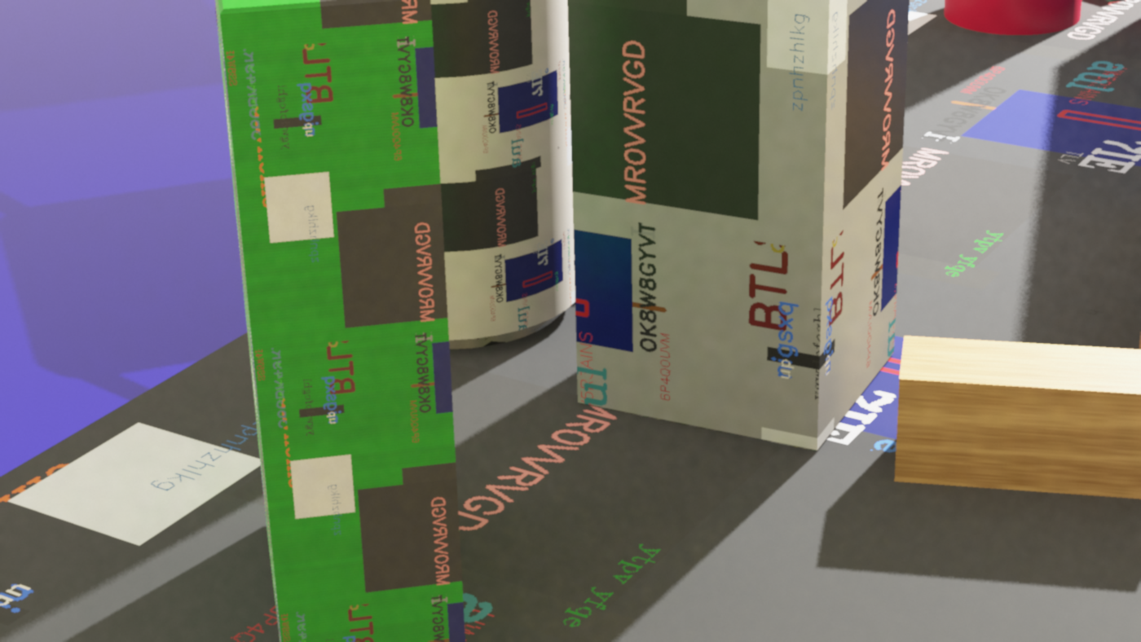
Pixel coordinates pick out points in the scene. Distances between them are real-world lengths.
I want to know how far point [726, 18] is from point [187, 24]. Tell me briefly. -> Estimated: 3.570 meters.
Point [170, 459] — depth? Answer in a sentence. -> I'd say 0.593 meters.
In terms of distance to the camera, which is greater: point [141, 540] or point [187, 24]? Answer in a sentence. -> Point [187, 24] is farther.
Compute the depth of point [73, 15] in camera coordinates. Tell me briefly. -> About 4.079 meters from the camera.
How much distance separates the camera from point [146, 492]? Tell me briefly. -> Roughly 0.577 meters.
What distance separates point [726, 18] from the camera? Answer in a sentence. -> It's about 0.548 meters away.
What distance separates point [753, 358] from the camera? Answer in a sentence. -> The depth is 0.585 meters.
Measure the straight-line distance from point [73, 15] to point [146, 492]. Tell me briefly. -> Roughly 3.657 meters.
